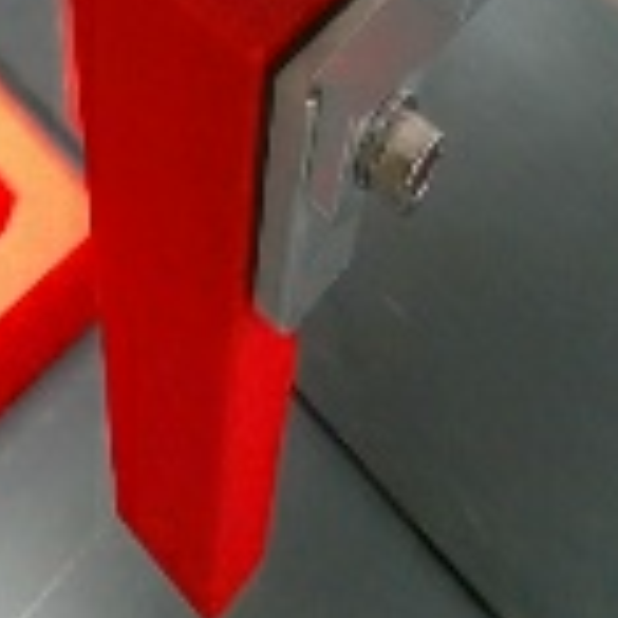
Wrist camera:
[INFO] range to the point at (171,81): 0.13 metres
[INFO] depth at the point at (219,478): 0.19 metres
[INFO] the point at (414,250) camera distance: 0.36 metres
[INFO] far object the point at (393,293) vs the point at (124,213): the point at (393,293)
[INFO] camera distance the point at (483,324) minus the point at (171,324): 0.19 metres
